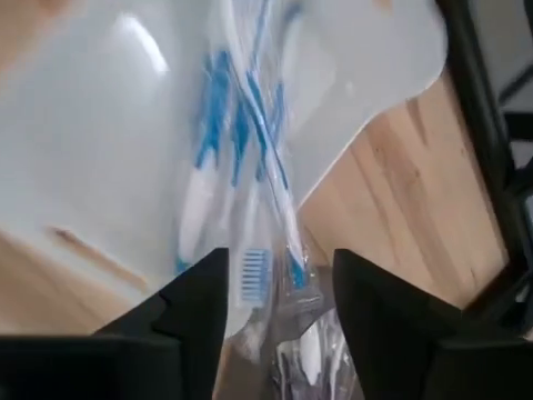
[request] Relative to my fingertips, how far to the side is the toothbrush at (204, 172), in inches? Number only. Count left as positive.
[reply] 1.3
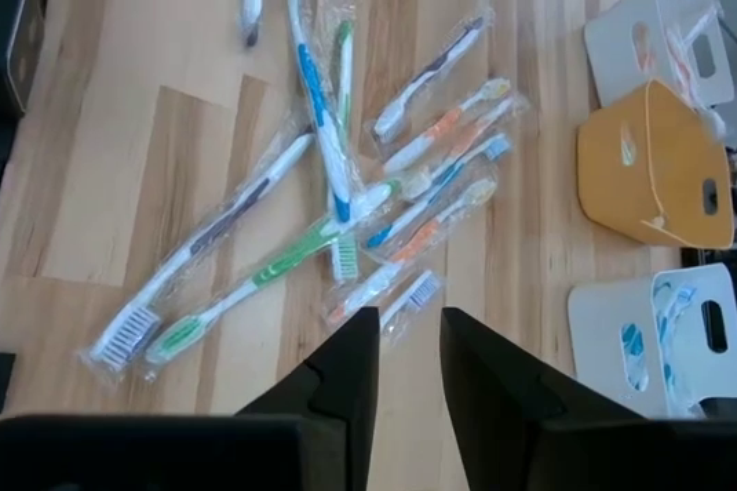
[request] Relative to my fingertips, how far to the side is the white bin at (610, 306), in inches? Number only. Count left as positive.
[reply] -8.2
